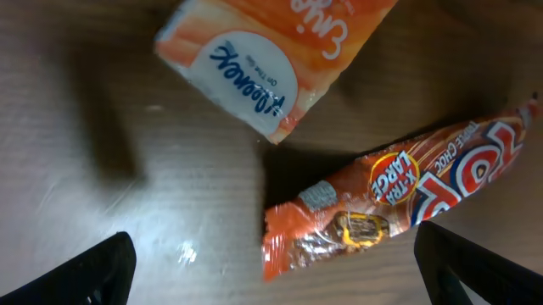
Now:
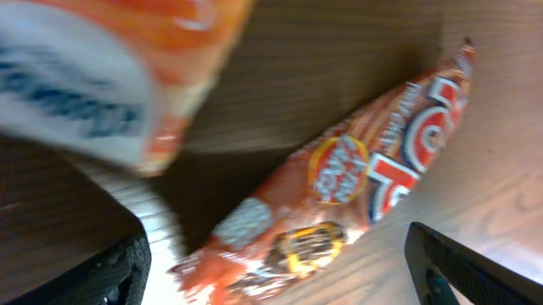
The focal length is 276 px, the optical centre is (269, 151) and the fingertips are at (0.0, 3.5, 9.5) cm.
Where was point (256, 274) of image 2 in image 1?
[318, 235]
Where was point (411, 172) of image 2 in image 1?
[456, 194]
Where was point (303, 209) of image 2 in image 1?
[360, 199]
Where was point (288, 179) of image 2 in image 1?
[353, 175]
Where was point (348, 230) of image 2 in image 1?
[391, 225]
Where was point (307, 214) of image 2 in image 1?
[362, 204]
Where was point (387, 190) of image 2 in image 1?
[431, 203]
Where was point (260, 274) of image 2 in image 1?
[320, 237]
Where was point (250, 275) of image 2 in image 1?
[314, 235]
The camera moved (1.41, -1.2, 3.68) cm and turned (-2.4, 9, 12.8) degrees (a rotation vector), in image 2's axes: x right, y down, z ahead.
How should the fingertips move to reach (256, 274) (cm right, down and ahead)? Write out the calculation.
Match in image 1: (318, 235)
Lens distortion: small
With the camera's turn undone = (318, 235) rotated by (2.4, -9, -12.8) degrees = (290, 213)
Parallax in y = 213 − 274 = -61 px
Pixels from centre = 213 − 151 = 62 px
Depth = (focal length × move down − pixels from centre × move ahead) / parallax = (276 × (-1.2) − 62 × 3.68) / (-61) = (-331.2 − 228.16) / (-61) = -559.36 / (-61) = 9.2 cm
Right of the camera = (x − centre x) × depth / focal length = (256 − 269) × 9.2 / 276 = -0.4 cm
Down from the camera = (y − centre y) × depth / focal length = (274 − 151) × 9.2 / 276 = 4.1 cm
Offset = (right, down, depth) − fingertips = (-0.4, 4.1, 9.2) − (0.0, 3.5, 9.5) = (-0.4, 0.6, -0.3) cm
Between the fingers? yes
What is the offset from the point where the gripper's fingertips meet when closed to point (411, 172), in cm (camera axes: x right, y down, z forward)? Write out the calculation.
Match in image 1: (456, 194)
Lens distortion: small
With the camera's turn undone = (456, 194) rotated by (2.4, -9, -12.8) degrees = (401, 145)
Parallax in y = 145 − 172 = -27 px
Pixels from centre = 145 − 151 = -6 px
Depth = (focal length × move down − pixels from centre × move ahead) / parallax = (276 × (-1.2) − (-6) × 3.68) / (-27) = (-331.2 − (-22.08)) / (-27) = -309.12 / (-27) = 11.4 cm
Right of the camera = (x − centre x) × depth / focal length = (411 − 269) × 11.4 / 276 = 5.9 cm
Down from the camera = (y − centre y) × depth / focal length = (172 − 151) × 11.4 / 276 = 0.9 cm
Offset = (right, down, depth) − fingertips = (5.9, 0.9, 11.4) − (0.0, 3.5, 9.5) = (5.9, -2.6, 1.9) cm
Between the fingers? no
